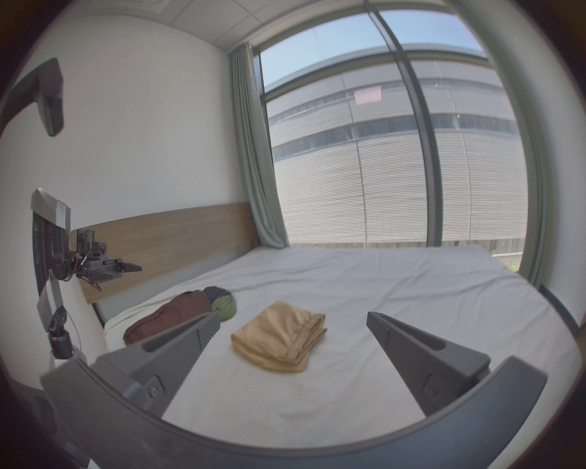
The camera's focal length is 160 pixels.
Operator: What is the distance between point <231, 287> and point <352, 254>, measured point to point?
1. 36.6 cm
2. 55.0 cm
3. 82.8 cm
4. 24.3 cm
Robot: 3. 82.8 cm
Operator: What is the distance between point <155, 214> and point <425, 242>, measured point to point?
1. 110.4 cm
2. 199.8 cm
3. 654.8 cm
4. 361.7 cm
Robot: 2. 199.8 cm
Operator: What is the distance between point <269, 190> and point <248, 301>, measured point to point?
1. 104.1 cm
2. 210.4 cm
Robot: 1. 104.1 cm
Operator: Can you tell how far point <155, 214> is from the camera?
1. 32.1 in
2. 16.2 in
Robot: 1. 32.1 in
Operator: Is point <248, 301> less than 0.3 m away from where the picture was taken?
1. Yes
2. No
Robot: 2. No
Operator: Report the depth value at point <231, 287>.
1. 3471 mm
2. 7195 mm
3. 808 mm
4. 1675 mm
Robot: 3. 808 mm
